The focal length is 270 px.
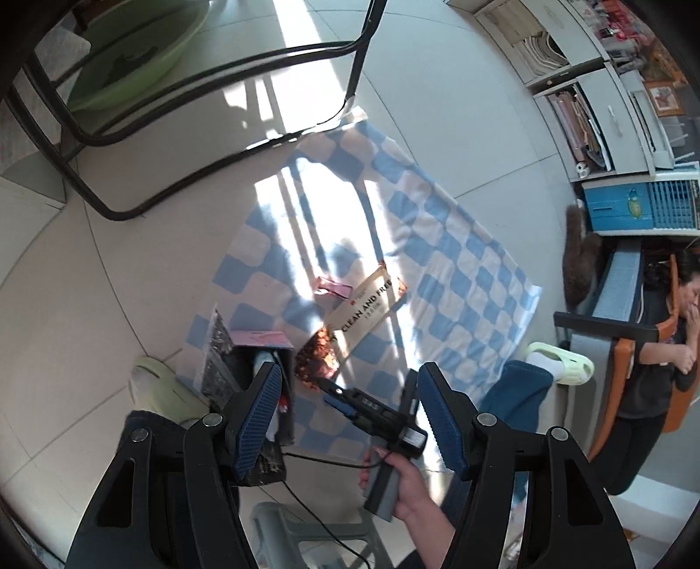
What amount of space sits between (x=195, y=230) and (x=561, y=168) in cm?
117.7

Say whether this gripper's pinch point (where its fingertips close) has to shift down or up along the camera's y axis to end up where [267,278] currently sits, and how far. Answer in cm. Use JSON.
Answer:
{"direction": "up", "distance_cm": 6.1}

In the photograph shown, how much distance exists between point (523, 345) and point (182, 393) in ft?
2.599

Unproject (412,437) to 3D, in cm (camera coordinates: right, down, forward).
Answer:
(7.9, 17.3, 29.6)

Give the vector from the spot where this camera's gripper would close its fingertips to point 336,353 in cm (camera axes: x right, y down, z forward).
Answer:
(-1.9, 6.2, 31.3)

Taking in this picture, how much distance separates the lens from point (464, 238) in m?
0.533

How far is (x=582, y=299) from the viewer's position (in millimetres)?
672

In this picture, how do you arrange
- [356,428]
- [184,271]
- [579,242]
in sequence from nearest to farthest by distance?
[184,271] → [356,428] → [579,242]

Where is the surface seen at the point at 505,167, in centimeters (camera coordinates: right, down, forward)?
(42.5, -34.3, 58.9)

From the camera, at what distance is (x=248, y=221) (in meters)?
0.387

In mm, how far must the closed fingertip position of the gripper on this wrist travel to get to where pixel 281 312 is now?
298

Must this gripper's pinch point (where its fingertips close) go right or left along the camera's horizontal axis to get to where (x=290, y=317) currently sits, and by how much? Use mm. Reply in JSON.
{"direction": "left", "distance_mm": 88}

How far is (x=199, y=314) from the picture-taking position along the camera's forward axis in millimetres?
367

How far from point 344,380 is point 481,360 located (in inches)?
13.27

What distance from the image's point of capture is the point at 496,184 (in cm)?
57.4

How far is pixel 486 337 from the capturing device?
1.876 feet

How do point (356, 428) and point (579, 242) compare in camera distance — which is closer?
point (356, 428)

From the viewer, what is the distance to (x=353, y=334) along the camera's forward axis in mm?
453

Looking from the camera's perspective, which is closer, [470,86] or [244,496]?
[244,496]

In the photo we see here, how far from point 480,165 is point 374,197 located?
327 mm

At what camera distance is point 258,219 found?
1.285ft

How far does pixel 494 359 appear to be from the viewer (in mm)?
587

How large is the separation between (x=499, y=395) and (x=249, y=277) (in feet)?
2.030

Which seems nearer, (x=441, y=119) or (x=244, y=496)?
(x=244, y=496)

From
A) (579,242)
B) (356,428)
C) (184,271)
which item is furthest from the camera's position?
(579,242)

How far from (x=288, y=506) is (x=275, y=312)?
15.87 inches

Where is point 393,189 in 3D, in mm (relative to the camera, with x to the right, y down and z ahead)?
(84, -193, 468)
